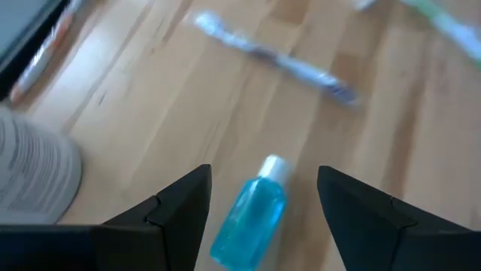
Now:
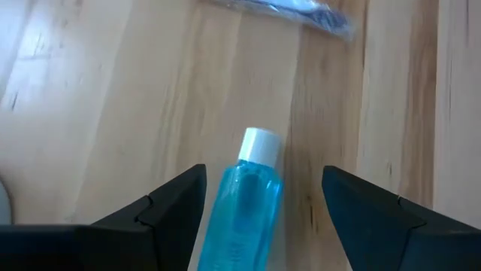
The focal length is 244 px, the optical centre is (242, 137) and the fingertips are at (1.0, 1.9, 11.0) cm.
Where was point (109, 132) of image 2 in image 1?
[164, 139]
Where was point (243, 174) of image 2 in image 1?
[258, 187]
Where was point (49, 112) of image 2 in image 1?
[125, 113]
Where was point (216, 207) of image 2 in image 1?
[232, 211]
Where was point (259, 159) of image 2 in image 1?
[272, 177]
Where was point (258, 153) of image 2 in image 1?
[272, 173]
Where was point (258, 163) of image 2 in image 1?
[270, 180]
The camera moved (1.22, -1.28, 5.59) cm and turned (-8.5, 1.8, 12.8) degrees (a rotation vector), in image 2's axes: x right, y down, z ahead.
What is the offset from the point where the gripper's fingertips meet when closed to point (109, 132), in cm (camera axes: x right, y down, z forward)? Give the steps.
Match in image 1: (164, 139)
Lens distortion: small
Without the rotation = (164, 139) rotated by (8.5, -1.8, -12.8) degrees = (154, 121)
Shift in x = 154 - 109 = 45 px
Pixels from centre = 154 - 242 = -88 px
Depth = (focal length · move right - pixels from centre · move ahead) / shift = (244 · 1.22 - (-88) · 5.59) / 45 = (297.68 - (-491.92)) / 45 = 789.6 / 45 = 17.5 cm
Right of the camera = (x - centre x) · depth / focal length = (109 - 242) · 17.5 / 244 = -9.5 cm
Down from the camera = (y - centre y) · depth / focal length = (132 - 137) · 17.5 / 244 = -0.4 cm
From the fingertips = (right, down, depth) - fingertips = (-9.5, -0.4, 17.5) - (1.0, 1.9, 11.0) = (-10.5, -2.3, 6.5) cm
Is that point where the fingertips would close? no
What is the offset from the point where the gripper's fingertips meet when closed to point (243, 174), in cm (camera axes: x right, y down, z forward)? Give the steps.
Match in image 1: (258, 187)
Lens distortion: small
Without the rotation = (258, 187) rotated by (8.5, -1.8, -12.8) degrees = (257, 147)
Shift in y = 147 - 174 = -27 px
Pixels from centre = 147 - 137 = 10 px
Depth = (focal length · move down - pixels from centre · move ahead) / shift = (244 · (-1.28) - 10 · 5.59) / (-27) = (-312.32 - 55.9) / (-27) = -368.22 / (-27) = 13.6 cm
Right of the camera = (x - centre x) · depth / focal length = (243 - 242) · 13.6 / 244 = 0.1 cm
Down from the camera = (y - centre y) · depth / focal length = (174 - 137) · 13.6 / 244 = 2.1 cm
From the fingertips = (right, down, depth) - fingertips = (0.1, 2.1, 13.6) - (1.0, 1.9, 11.0) = (-0.9, 0.2, 2.6) cm
Is that point where the fingertips would close? no
